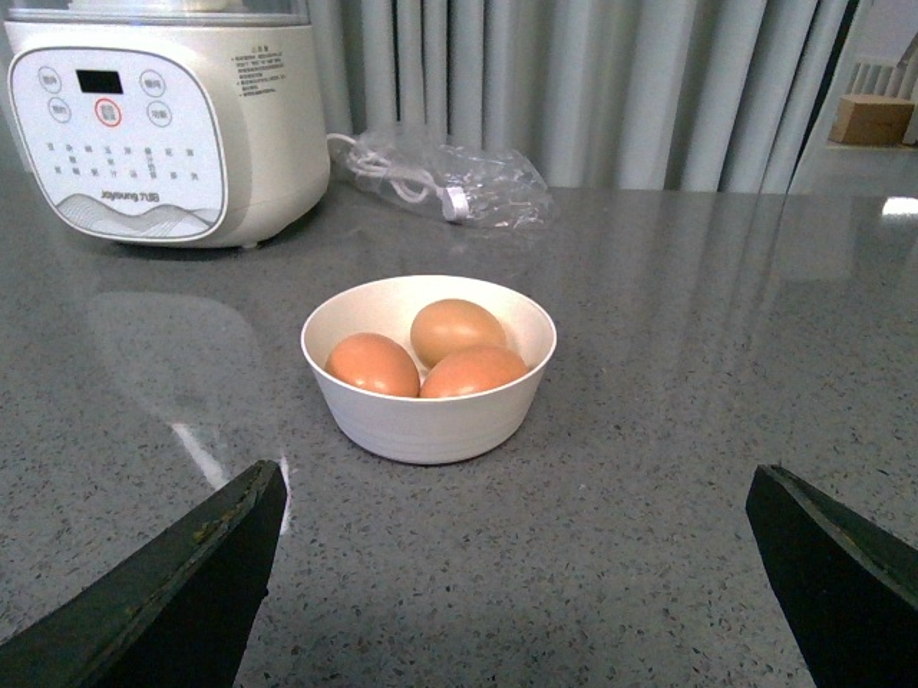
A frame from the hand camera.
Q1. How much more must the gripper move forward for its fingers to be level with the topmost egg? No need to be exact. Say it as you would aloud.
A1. Eighteen centimetres

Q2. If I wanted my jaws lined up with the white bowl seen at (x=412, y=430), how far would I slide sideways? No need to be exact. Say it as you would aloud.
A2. Three centimetres left

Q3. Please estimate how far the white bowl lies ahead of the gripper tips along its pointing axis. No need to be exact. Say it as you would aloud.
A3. Eleven centimetres

